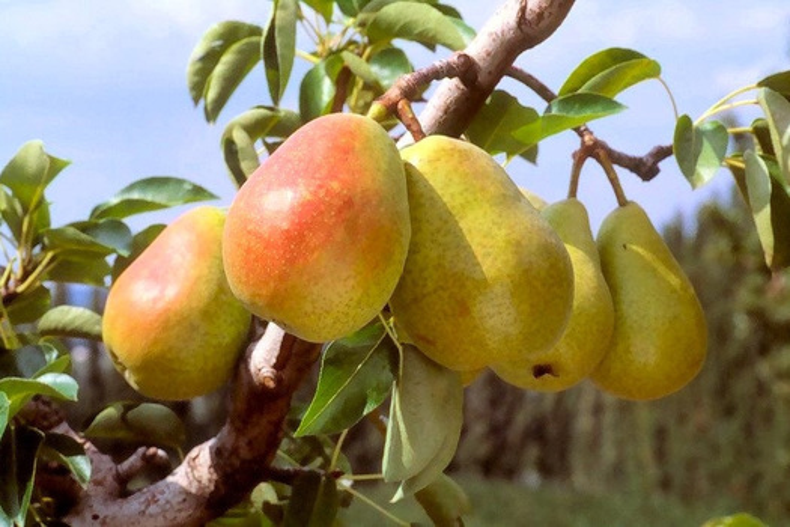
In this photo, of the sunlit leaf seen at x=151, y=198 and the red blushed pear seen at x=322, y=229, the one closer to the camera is the red blushed pear.
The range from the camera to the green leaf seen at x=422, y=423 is 72 centimeters.
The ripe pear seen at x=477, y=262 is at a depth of 69 centimeters.
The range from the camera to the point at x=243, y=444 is 83 centimeters.
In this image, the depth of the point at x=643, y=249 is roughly 86 centimeters.
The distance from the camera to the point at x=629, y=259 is 86 centimeters.
